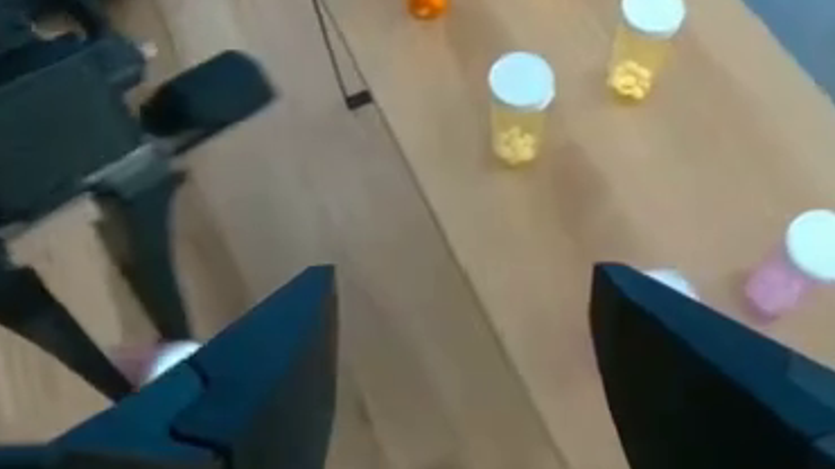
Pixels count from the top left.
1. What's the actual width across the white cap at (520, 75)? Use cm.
approx. 2.6 centimeters
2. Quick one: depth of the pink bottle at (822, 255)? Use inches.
approx. 10.0 inches
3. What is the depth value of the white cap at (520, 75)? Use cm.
approx. 30.1 centimeters
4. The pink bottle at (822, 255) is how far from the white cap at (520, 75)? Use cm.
approx. 12.9 centimeters
